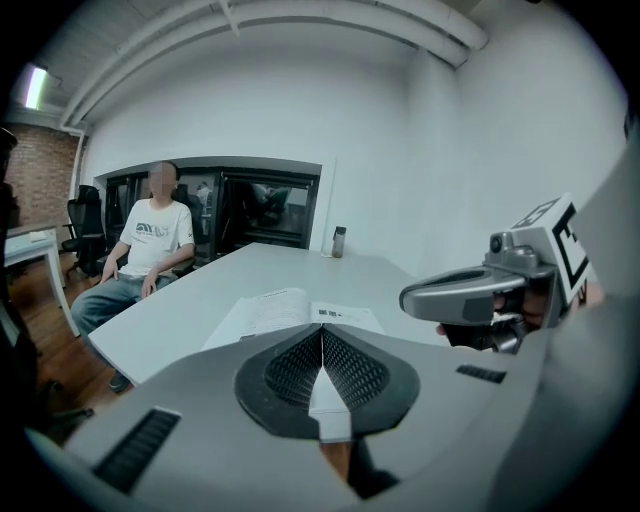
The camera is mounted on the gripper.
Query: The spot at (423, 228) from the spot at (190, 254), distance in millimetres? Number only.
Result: 1400
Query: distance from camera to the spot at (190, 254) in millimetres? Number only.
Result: 761
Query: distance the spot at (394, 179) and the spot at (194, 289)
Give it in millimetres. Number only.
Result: 1295
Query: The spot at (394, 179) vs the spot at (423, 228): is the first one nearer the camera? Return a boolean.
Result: False
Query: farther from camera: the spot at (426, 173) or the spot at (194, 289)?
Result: spot at (426, 173)
